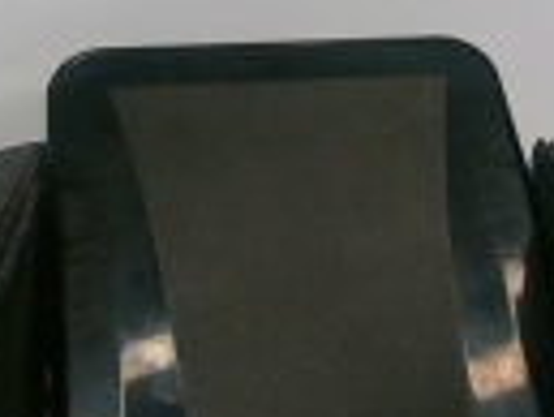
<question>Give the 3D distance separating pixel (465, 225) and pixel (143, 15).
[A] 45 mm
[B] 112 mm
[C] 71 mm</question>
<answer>C</answer>
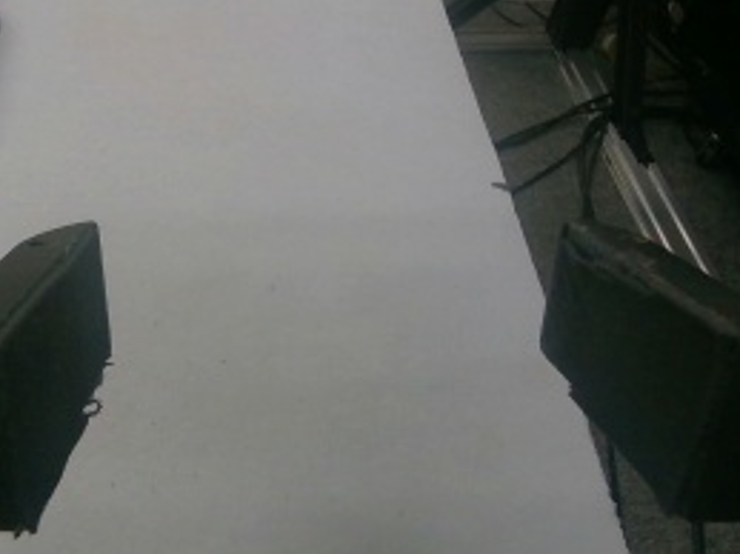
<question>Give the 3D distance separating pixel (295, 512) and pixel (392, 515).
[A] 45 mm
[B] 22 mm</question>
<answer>B</answer>
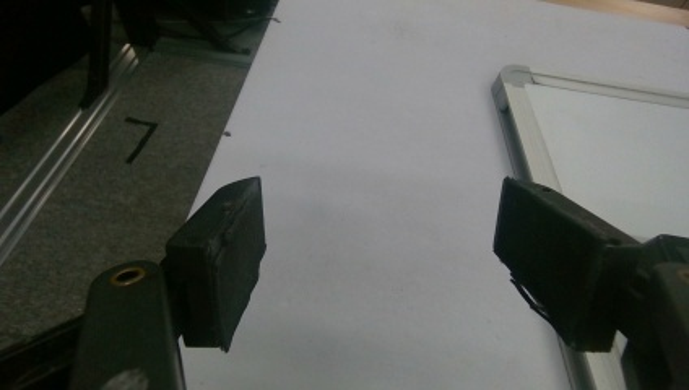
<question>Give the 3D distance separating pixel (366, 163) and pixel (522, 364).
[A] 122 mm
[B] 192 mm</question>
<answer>A</answer>
